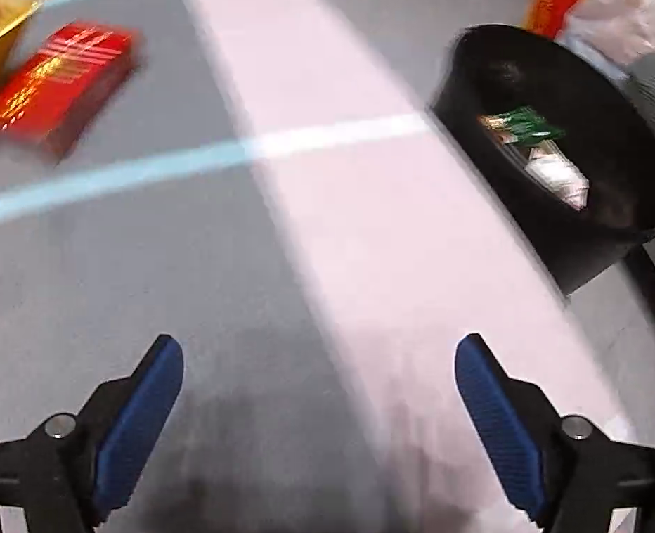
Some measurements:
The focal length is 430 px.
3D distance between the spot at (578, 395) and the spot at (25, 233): 28 centimetres
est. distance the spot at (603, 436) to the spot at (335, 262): 14 centimetres
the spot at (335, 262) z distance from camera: 19 centimetres
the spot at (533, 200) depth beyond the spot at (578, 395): 5 centimetres
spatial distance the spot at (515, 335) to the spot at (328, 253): 10 centimetres
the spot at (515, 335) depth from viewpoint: 19 centimetres
